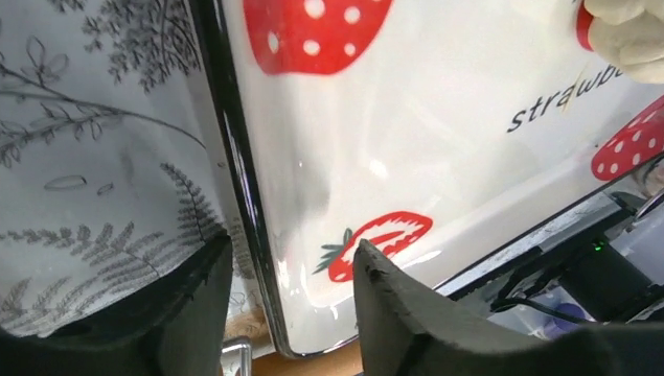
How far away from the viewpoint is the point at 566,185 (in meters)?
0.285

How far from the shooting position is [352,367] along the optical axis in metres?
0.246

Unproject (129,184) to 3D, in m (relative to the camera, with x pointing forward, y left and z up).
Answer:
(0.108, 0.051, 0.001)

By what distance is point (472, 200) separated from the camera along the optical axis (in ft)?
0.766

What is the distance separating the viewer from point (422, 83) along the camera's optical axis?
142 mm

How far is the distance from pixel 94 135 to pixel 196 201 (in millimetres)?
38

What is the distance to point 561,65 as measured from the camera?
7.22 inches

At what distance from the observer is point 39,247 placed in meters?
0.106

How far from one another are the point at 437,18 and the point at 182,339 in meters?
0.102

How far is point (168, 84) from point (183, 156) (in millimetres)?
22

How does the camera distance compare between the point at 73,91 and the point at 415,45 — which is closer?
the point at 73,91

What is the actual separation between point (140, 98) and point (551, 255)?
0.428 metres

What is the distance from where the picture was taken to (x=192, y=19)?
88 mm

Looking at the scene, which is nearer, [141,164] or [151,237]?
[141,164]

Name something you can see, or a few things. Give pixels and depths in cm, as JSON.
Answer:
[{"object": "tray", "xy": [436, 121], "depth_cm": 16.2}]

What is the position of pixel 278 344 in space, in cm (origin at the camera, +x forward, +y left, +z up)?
(19.4, 2.4, -6.8)

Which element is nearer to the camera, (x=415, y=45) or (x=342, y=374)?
(x=415, y=45)

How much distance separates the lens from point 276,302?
165mm
